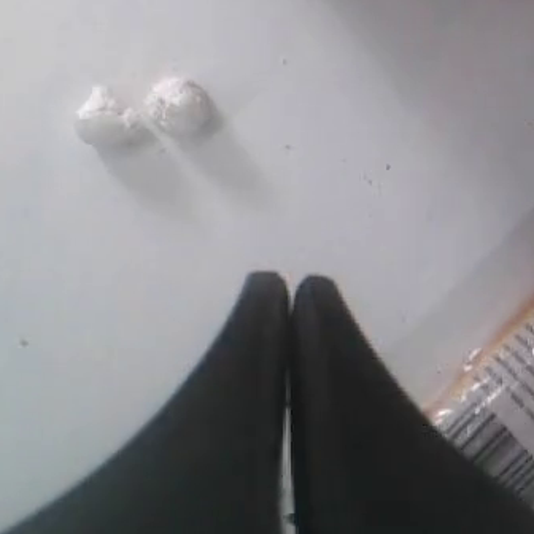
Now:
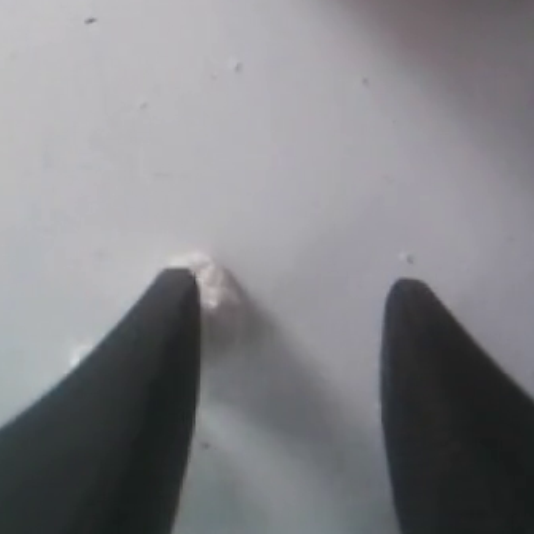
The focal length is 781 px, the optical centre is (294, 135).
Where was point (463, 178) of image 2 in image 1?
[315, 29]
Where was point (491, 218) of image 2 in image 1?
[328, 51]
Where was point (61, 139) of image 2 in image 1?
out of view
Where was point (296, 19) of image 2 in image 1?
out of view
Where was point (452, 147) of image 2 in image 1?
[311, 11]
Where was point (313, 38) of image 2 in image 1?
out of view
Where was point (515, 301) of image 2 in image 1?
[335, 95]
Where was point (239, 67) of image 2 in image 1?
out of view
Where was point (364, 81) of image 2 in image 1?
out of view
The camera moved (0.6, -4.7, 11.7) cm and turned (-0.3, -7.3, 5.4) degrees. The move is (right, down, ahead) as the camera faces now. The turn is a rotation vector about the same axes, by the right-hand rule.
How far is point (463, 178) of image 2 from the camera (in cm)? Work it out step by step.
Match in image 1: (315, 29)
Lens distortion: small
With the camera's turn undone = (315, 29) rotated by (0.3, 7.3, -5.4) degrees = (405, 17)
Parallax in y = 17 - 178 = -161 px
Pixels from centre = 17 - 135 = -118 px
Depth = (focal length * move down - pixels from centre * move ahead) / parallax = (781 * (-4.7) - (-118) * 11.7) / (-161) = (-3670.7 - (-1380.6)) / (-161) = -2290.1 / (-161) = 14.2 cm
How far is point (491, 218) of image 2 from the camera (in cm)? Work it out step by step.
Match in image 1: (328, 51)
Lens distortion: small
With the camera's turn undone = (328, 51) rotated by (0.3, 7.3, -5.4) degrees = (420, 38)
Parallax in y = 38 - 218 = -180 px
Pixels from centre = 38 - 135 = -97 px
Depth = (focal length * move down - pixels from centre * move ahead) / parallax = (781 * (-4.7) - (-97) * 11.7) / (-180) = (-3670.7 - (-1134.9)) / (-180) = -2535.8 / (-180) = 14.1 cm
